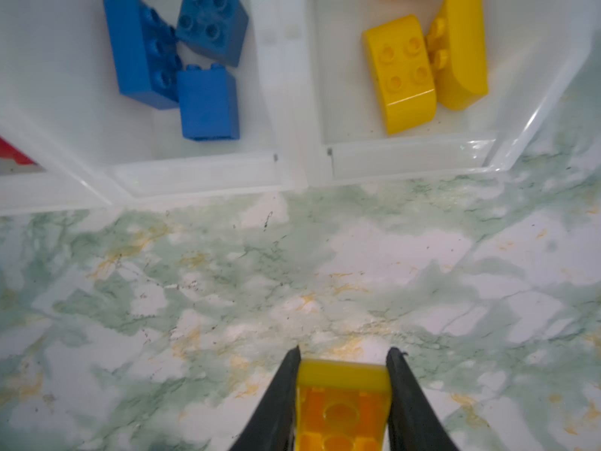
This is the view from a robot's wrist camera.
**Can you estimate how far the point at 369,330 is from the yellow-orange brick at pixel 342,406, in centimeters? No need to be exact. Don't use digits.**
Twelve centimetres.

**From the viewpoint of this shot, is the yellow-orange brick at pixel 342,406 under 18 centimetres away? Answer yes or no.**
Yes.

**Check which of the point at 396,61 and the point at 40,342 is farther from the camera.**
The point at 40,342.

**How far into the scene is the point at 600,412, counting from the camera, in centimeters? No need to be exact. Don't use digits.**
Seventeen centimetres.

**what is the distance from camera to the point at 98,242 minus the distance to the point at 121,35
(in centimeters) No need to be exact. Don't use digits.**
Six centimetres.

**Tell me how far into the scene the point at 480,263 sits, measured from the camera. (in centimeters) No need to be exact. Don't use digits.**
Seventeen centimetres.

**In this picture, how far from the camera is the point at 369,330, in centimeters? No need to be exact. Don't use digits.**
Nineteen centimetres.

